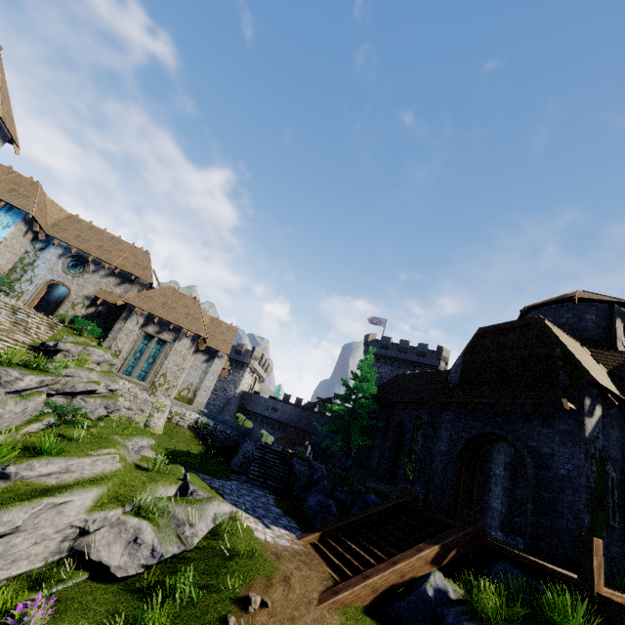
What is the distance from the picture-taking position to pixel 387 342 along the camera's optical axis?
4478cm

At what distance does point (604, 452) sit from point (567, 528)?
10.3ft

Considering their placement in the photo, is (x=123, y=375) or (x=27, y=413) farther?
(x=123, y=375)

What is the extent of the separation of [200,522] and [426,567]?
634 centimetres

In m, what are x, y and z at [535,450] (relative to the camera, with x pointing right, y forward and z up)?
(8.19, 11.47, -5.07)

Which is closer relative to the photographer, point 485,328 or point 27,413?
point 27,413

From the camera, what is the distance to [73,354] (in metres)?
18.1

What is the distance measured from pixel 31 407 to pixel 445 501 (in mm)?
15338

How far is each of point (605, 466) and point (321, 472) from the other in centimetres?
1111

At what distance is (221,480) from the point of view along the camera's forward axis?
586 inches

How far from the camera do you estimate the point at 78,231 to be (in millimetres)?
27359

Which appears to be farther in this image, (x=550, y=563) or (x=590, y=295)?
(x=590, y=295)

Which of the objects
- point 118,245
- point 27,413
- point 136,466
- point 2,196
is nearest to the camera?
point 27,413

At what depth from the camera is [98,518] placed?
7.50 metres

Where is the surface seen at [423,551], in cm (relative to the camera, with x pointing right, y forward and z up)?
(306, 864, -660)

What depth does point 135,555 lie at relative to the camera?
743cm

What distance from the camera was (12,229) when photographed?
74.0 ft

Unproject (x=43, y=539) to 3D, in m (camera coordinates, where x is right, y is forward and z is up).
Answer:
(-5.81, 6.75, -4.91)

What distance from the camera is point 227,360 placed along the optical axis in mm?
30125

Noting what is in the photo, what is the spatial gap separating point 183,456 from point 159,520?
34.1 feet

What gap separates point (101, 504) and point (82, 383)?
36.1 ft

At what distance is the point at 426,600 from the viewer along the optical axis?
7238mm

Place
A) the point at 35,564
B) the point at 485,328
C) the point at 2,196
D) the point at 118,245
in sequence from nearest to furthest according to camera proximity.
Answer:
the point at 35,564
the point at 485,328
the point at 2,196
the point at 118,245
